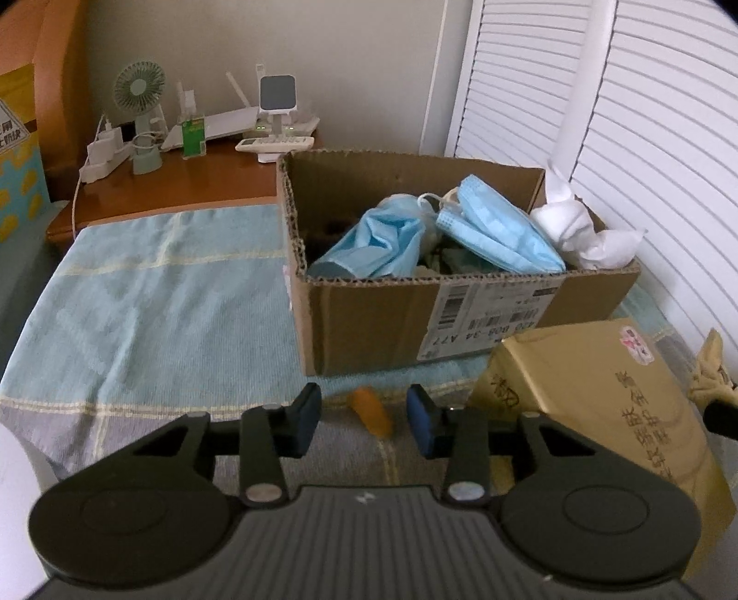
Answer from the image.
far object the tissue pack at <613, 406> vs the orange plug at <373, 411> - The orange plug
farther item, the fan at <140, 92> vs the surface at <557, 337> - The fan at <140, 92>
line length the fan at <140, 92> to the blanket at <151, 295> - 479 mm
